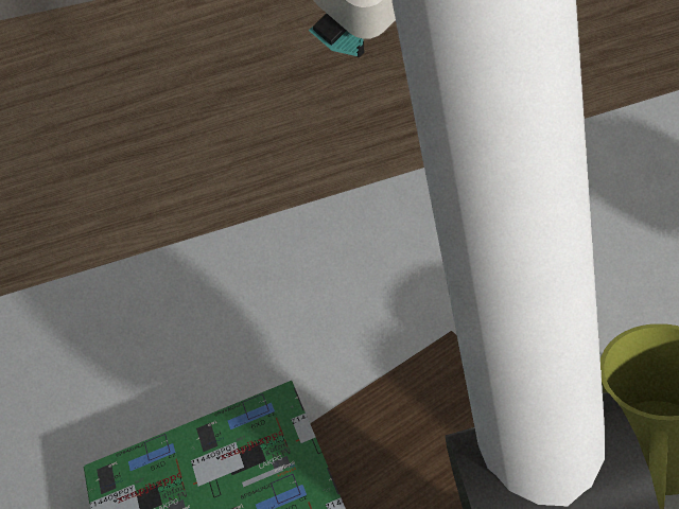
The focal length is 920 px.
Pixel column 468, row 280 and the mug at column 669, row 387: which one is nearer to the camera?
Pixel column 468, row 280
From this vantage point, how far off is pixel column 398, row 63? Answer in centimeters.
About 264 cm
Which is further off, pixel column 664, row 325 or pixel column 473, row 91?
Pixel column 664, row 325
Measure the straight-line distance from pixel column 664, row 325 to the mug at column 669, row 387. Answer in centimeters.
About 6 cm
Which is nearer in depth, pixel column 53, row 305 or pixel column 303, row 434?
Pixel column 303, row 434
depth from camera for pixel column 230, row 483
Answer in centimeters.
About 64 cm
